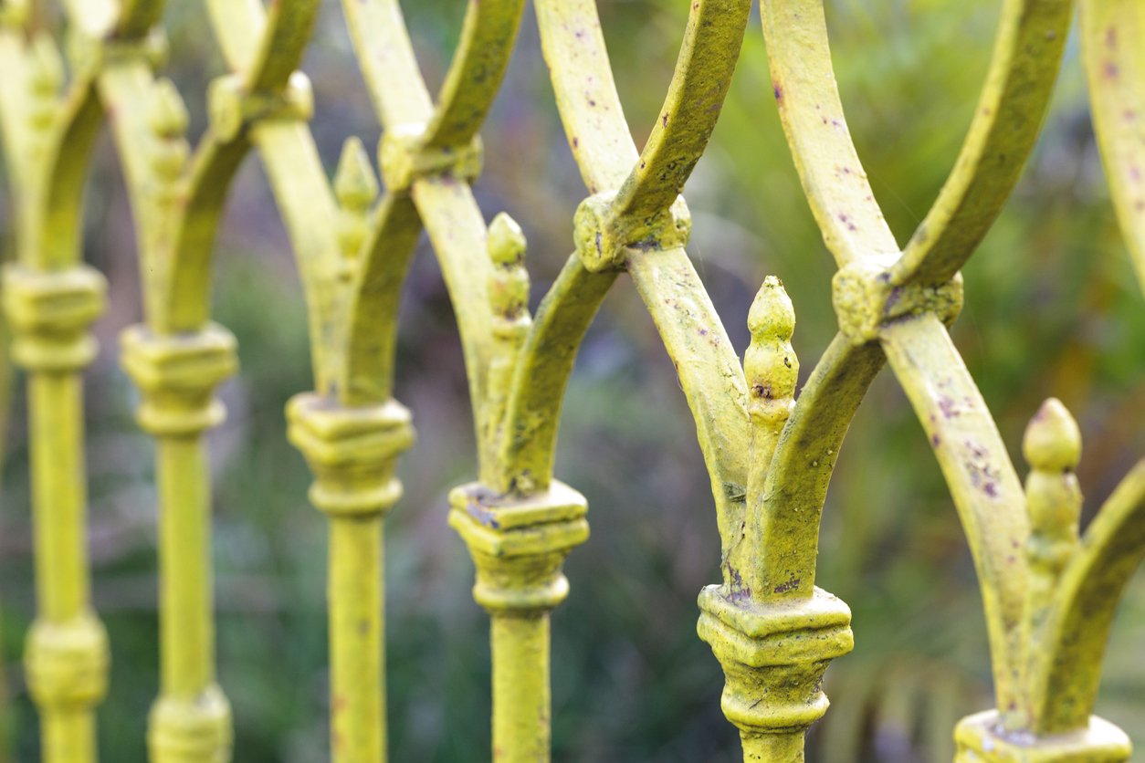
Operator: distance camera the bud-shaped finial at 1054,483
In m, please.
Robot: 0.632 m.
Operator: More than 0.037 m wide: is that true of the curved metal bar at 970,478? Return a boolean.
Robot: False
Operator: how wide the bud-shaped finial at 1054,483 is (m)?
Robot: 0.015 m.
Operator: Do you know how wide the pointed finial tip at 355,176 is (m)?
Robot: 0.019 m.
